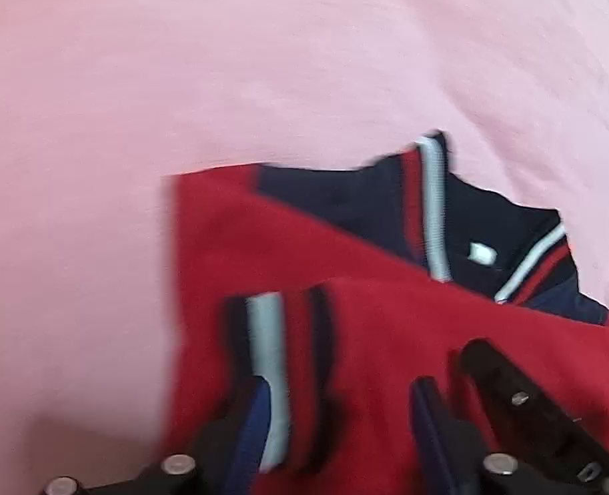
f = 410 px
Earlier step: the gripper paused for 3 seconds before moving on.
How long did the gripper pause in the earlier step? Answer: It paused for 3 seconds.
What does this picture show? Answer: A red and navy garment with striped trim lies on a pink surface, with dark gripper parts at the bottom of the view.
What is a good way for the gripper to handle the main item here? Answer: Pinch the fabric gently near an edge and move it slowly so it doesn't bunch up.
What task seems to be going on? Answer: The gripper seems to be folding or arranging a piece of clothing.
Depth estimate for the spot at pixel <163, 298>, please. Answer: About 17.8 cm from the camera.
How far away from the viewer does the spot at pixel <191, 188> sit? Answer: Close to 19.7 cm.
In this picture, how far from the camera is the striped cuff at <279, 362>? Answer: The depth is 16.6 cm.
